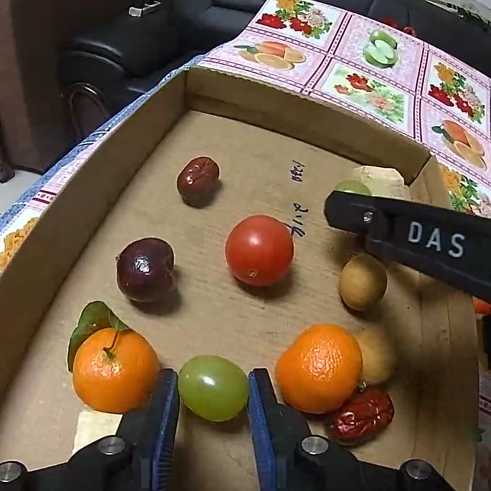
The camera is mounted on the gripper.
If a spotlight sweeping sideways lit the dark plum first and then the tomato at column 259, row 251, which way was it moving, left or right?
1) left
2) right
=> 2)
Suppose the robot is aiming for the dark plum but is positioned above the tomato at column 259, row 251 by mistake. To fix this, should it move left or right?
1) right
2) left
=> 2)
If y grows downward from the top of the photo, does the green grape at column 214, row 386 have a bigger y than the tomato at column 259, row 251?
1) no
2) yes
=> 2)
